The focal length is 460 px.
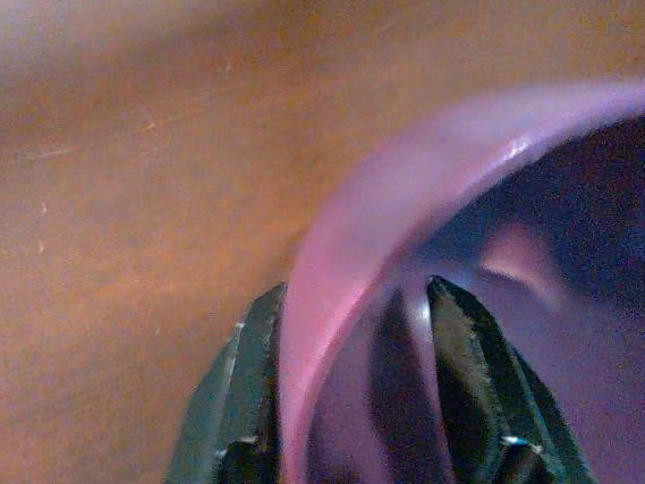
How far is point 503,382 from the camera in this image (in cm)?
7.4

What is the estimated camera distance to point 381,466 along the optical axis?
10.2cm

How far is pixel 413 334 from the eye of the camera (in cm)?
11.8

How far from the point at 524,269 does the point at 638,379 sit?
0.036 metres

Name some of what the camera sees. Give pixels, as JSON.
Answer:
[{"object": "purple cup", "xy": [430, 260]}]

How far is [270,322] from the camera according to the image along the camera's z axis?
3.28 inches

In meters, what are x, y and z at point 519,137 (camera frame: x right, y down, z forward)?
(0.028, -0.015, 0.064)

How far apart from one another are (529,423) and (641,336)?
0.064 meters

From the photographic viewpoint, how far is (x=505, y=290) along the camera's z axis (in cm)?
12.6

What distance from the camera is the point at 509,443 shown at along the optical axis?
68 millimetres

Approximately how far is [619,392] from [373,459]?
0.204 ft

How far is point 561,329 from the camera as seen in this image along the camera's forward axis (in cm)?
12.2

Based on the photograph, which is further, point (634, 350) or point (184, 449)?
point (634, 350)

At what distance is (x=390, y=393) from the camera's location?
111 mm

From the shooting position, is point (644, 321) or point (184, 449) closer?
point (184, 449)

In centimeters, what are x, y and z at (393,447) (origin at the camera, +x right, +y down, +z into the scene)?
(1.6, 4.7, 10.6)

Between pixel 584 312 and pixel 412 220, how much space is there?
8.1 cm

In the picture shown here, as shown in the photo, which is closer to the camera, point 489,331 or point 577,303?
point 489,331
